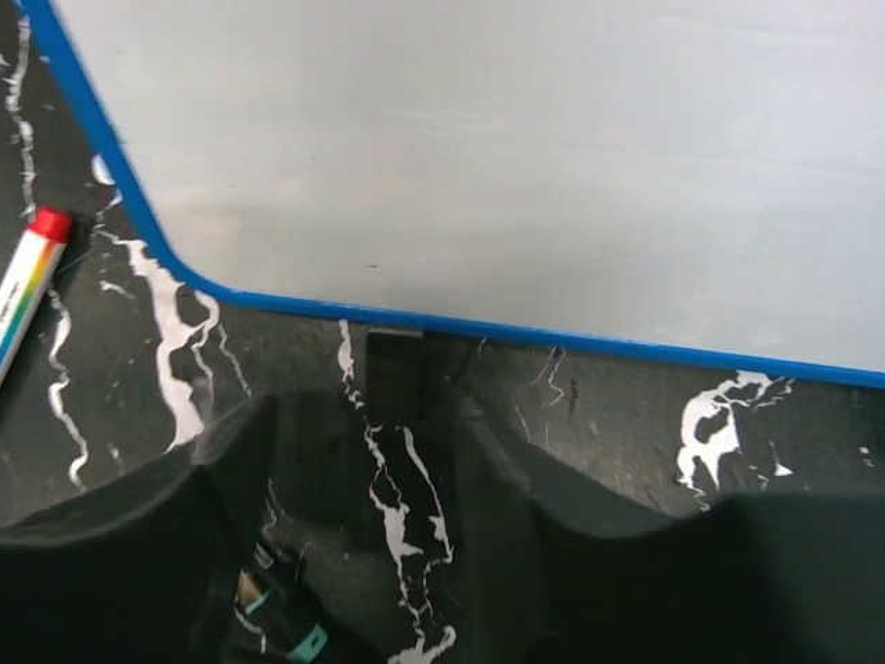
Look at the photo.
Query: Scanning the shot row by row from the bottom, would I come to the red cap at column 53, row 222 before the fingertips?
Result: no
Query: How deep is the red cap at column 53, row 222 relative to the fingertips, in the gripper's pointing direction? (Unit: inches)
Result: 2.1 in
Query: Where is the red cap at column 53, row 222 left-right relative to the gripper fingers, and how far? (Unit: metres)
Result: left 0.089 m
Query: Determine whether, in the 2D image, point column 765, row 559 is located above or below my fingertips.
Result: below
